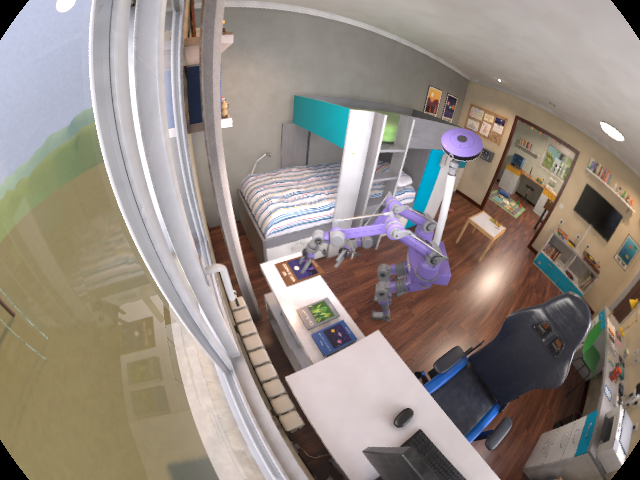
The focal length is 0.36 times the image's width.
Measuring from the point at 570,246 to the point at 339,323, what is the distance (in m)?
4.15

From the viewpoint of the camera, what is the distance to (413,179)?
8.680 ft

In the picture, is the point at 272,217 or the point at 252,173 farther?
the point at 252,173

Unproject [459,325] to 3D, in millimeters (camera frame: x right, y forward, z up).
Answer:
(1410, 1886, -864)

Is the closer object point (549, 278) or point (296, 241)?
point (296, 241)

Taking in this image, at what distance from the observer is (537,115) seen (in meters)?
2.25

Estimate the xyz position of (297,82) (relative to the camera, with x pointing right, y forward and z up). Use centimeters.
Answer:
(-24.5, 205.8, 171.5)

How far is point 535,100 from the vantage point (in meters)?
2.09

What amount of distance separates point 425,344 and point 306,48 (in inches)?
124.85

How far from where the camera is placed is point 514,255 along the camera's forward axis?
9.500 feet

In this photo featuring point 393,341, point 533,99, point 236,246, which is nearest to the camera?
point 236,246

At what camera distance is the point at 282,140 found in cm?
241.3

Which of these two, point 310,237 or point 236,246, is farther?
point 310,237

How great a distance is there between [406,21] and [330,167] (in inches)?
80.09

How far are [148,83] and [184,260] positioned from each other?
0.28 meters

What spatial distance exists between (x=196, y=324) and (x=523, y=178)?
8725 millimetres

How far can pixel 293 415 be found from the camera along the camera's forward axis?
707mm

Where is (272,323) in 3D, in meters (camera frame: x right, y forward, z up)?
(-0.390, 1.752, -0.685)

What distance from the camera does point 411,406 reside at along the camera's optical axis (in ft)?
2.43

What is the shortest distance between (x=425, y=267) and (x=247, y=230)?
190.5cm

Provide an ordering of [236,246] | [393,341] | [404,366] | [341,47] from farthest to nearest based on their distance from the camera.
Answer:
[341,47]
[393,341]
[236,246]
[404,366]

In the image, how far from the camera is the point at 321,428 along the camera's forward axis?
26.26 inches

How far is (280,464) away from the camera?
40.5 centimetres
